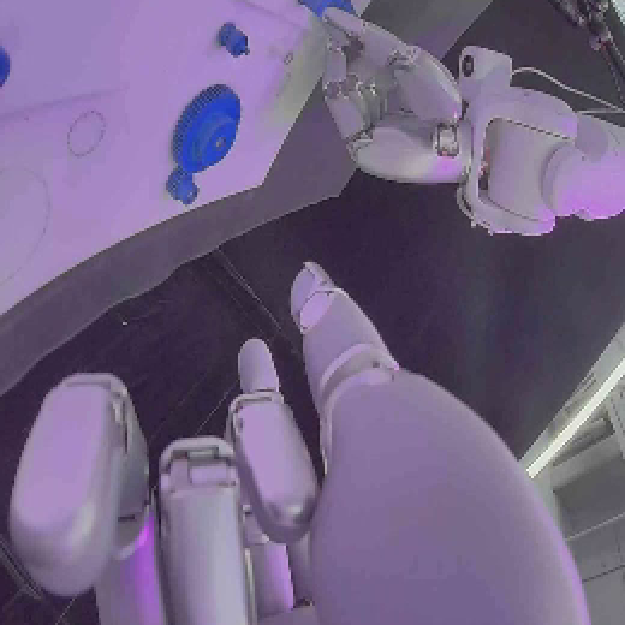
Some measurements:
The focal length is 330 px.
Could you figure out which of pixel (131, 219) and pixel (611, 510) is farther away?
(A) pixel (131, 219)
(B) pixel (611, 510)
B
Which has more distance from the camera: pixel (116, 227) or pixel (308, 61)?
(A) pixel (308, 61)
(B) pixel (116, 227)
A
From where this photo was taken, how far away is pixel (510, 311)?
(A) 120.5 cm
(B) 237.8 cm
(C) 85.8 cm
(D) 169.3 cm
C
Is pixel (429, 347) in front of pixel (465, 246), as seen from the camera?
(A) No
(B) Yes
A
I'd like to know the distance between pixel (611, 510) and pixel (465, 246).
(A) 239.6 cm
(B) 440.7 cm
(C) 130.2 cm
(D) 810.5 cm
A
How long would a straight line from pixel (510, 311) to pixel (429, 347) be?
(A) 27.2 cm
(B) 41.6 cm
A
